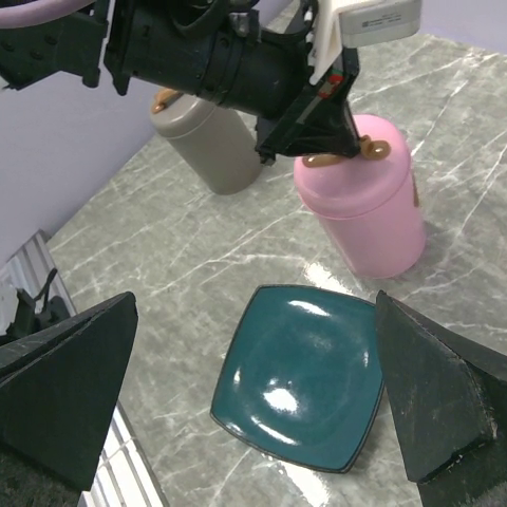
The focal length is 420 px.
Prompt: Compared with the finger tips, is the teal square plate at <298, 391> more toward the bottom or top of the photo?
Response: The teal square plate at <298, 391> is closer to the bottom edge than the finger tips.

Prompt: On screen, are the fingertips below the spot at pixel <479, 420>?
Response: No.

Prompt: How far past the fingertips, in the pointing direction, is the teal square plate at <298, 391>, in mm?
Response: 90 millimetres from the fingertips.

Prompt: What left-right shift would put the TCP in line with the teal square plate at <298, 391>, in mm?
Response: Probably 38 millimetres right.

